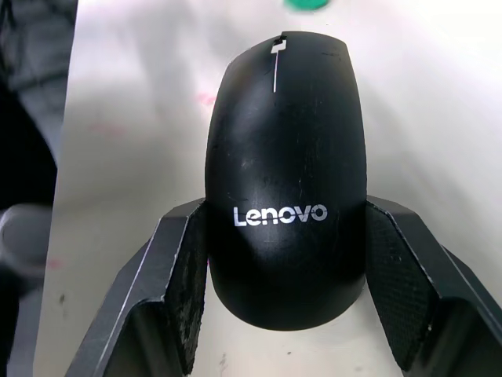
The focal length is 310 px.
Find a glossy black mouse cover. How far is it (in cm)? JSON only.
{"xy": [286, 156], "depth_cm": 8.4}
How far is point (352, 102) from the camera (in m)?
0.100
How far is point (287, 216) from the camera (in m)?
0.081
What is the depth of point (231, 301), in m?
0.088
